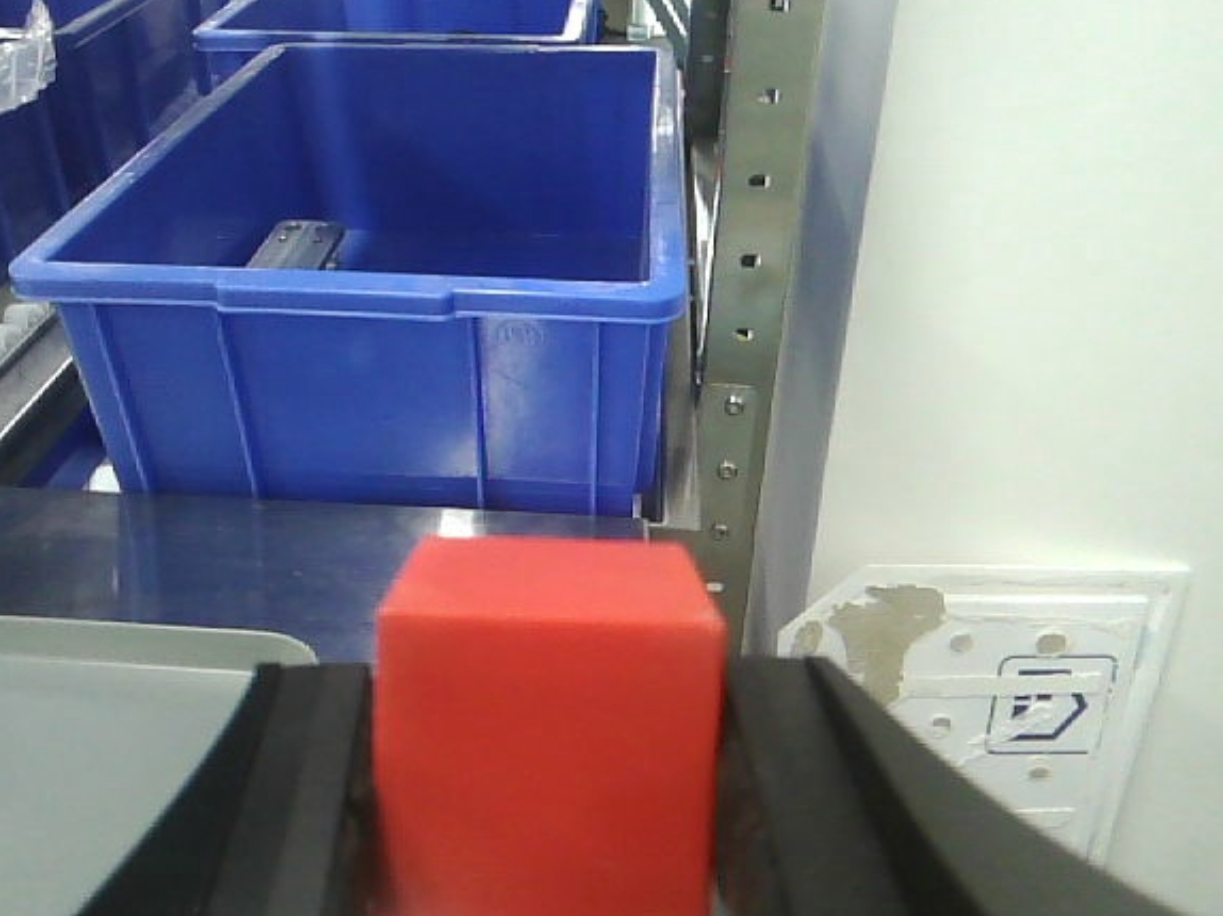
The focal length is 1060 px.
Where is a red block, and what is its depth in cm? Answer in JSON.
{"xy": [548, 674], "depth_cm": 10.2}
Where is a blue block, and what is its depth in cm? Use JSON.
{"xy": [471, 363], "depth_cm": 54.4}
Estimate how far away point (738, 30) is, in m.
0.60
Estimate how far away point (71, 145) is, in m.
0.97
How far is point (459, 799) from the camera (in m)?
0.10
